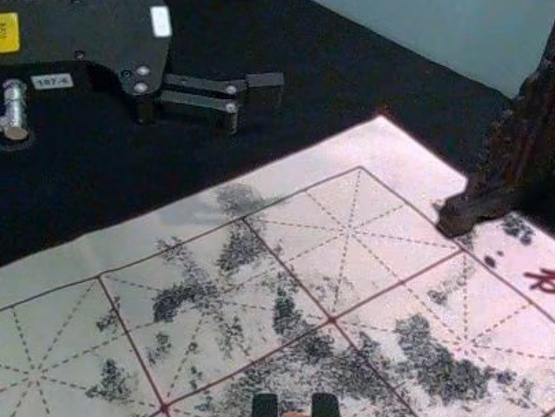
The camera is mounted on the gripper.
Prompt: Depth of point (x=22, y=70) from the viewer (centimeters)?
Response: Roughly 25.2 cm from the viewpoint.

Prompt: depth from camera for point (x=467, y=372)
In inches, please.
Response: Close to 10.4 in.

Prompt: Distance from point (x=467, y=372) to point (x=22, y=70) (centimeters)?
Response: approx 25.7 cm

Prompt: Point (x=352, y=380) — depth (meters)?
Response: 0.263 m, roughly.

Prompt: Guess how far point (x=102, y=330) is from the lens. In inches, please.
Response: It's 11.4 in away.

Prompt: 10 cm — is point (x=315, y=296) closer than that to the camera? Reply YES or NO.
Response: NO

